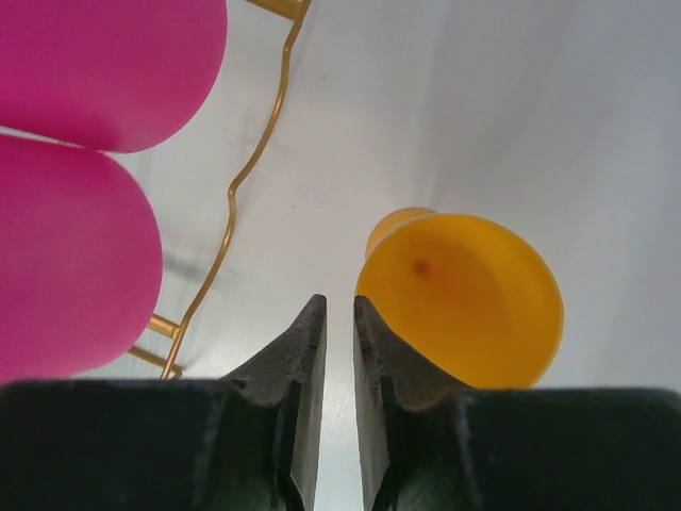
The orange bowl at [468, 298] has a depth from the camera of 0.21 meters.
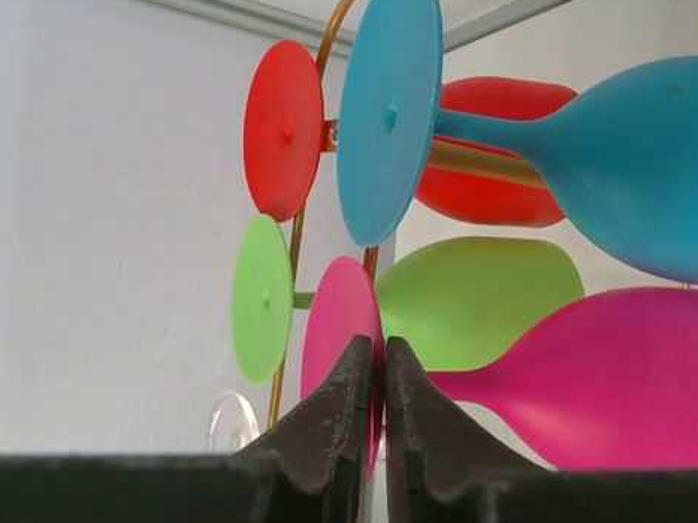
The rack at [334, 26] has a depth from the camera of 0.23 meters.
